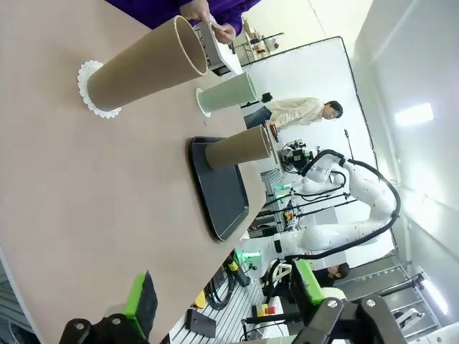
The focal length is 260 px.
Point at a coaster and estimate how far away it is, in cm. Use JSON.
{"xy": [84, 76], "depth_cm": 30.9}
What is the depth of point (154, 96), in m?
0.493
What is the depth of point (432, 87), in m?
2.246
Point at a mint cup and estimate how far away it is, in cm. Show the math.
Pixel: (229, 92)
Edge pixels: (225, 81), (231, 106)
Size in the image = sqrt((231 - 225)**2 + (106 - 81)**2) = 26 px
Real size ~ 7.5 cm
Distance from the camera = focal length * real size / size in the image = 260 * 7.5 / 26 = 75.0 cm
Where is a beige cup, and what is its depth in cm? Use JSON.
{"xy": [143, 65], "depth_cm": 27.7}
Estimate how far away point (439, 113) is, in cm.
222.8
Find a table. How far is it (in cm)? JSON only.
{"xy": [86, 200], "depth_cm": 27.6}
